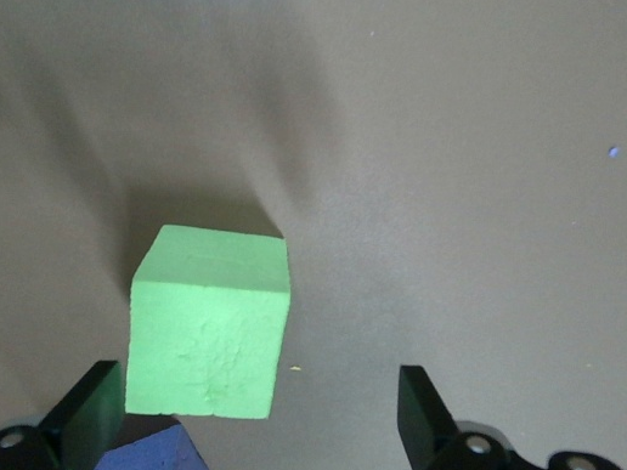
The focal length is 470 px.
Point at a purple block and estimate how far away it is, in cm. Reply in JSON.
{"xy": [161, 466], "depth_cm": 24.6}
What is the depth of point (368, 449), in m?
0.284
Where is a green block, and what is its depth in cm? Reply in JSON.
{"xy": [209, 292], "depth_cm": 17.5}
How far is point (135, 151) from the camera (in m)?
0.216
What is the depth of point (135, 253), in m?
0.232
